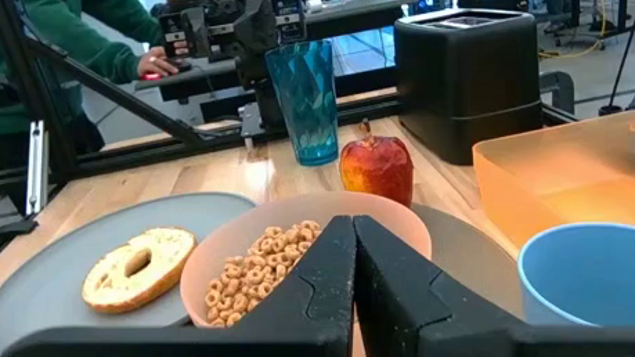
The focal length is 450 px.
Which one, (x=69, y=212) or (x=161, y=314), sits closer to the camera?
(x=161, y=314)

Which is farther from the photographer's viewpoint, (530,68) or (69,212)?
(69,212)

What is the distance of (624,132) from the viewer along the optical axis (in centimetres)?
44.4

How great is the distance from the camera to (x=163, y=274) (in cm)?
39.9

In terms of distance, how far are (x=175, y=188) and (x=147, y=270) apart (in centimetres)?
24.1

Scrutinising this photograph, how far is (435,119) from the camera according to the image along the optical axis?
57.5 centimetres

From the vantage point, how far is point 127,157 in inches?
29.78

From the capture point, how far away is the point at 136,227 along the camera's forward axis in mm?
525

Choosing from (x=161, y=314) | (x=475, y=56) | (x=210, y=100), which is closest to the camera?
(x=161, y=314)

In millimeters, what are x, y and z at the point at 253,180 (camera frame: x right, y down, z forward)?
(-87, 2, 612)

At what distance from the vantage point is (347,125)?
0.762 m

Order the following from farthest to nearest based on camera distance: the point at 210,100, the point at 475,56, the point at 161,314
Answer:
the point at 210,100
the point at 475,56
the point at 161,314

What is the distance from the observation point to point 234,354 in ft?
0.115

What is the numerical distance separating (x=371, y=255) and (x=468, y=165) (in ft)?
1.622

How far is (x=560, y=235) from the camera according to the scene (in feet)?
0.763

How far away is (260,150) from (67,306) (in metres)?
0.384

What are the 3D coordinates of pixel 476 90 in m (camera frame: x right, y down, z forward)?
(0.183, -0.101, 0.511)

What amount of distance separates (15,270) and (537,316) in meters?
0.488

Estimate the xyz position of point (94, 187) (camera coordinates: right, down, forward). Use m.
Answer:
(-0.349, 0.014, 0.698)

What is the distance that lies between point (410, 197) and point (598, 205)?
0.174 m

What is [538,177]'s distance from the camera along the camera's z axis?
17.90 inches

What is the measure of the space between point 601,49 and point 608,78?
0.944 meters

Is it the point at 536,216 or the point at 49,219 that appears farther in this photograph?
the point at 49,219
